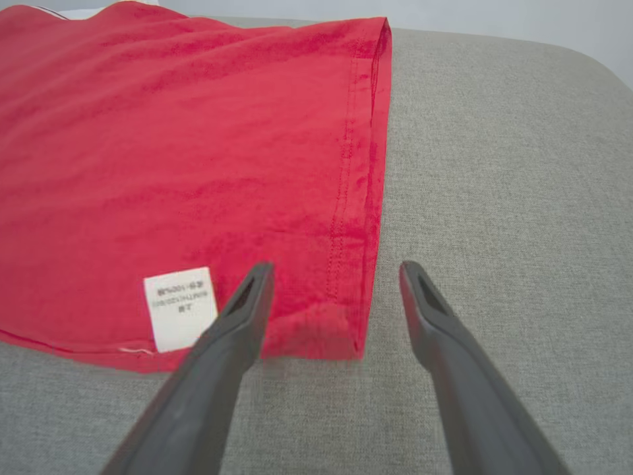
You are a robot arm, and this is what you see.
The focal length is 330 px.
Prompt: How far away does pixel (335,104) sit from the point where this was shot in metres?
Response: 0.236m.

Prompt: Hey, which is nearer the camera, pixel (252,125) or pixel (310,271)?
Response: Pixel (310,271).

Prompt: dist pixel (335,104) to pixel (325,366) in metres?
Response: 0.180m.

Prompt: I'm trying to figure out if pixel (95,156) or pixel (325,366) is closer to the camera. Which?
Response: Pixel (325,366).

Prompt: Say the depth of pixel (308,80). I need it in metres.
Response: 0.254m.

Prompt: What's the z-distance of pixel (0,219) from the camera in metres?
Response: 0.182m.

